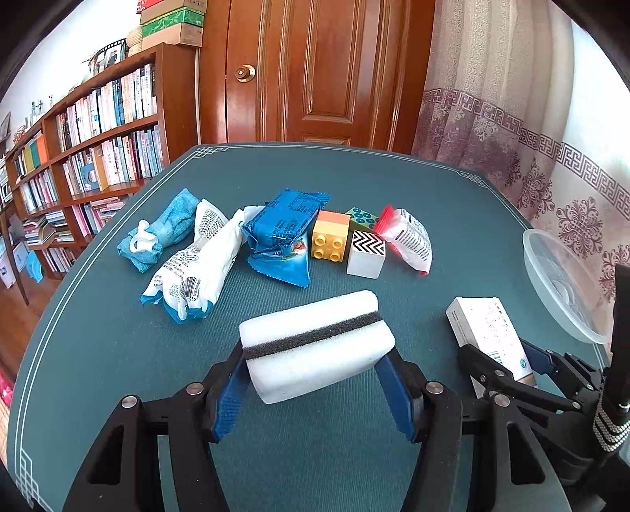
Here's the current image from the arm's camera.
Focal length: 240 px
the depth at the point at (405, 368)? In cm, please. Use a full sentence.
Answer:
Looking through the camera, the point at (405, 368) is about 8.3 centimeters away.
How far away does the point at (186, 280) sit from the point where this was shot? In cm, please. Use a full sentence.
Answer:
From the viewpoint of this photo, the point at (186, 280) is 15.5 centimeters away.
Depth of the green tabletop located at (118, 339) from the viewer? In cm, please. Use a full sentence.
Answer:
The green tabletop located at (118, 339) appears at a camera distance of 15.2 centimeters.
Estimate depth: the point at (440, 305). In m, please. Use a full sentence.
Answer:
The distance from the camera to the point at (440, 305) is 0.206 meters.
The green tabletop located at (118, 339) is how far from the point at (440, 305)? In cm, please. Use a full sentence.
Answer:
The point at (440, 305) and the green tabletop located at (118, 339) are 29.3 centimeters apart.
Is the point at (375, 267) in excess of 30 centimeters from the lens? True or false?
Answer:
False.
